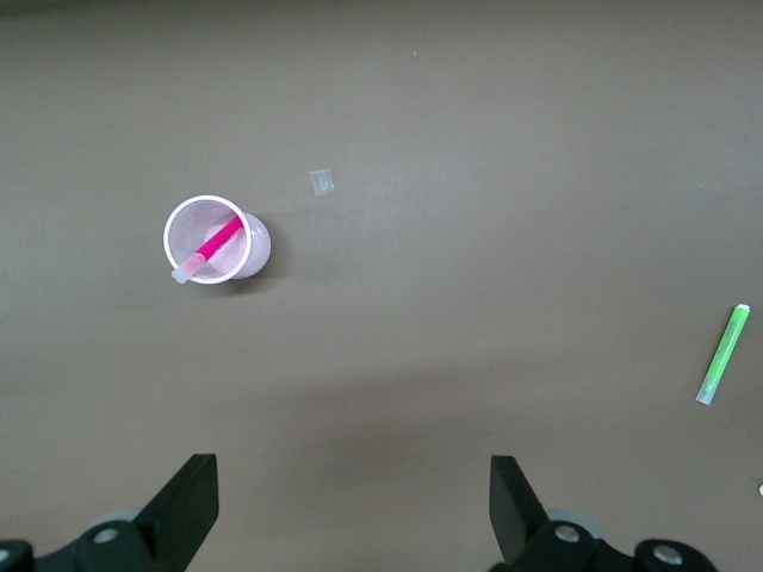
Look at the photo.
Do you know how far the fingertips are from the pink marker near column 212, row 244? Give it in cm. About 38.8 cm.
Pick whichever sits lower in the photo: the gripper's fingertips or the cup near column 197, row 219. In the photo, the gripper's fingertips appear lower than the cup near column 197, row 219.
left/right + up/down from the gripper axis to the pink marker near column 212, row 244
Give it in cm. Shift 17.4 cm left and 8.3 cm up.
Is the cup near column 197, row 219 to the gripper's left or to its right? Left.
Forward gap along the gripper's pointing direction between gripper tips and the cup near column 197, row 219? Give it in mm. 346 mm more.
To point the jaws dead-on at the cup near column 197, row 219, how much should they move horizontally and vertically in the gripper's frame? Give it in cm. It's 19.4 cm left and 11.0 cm up.
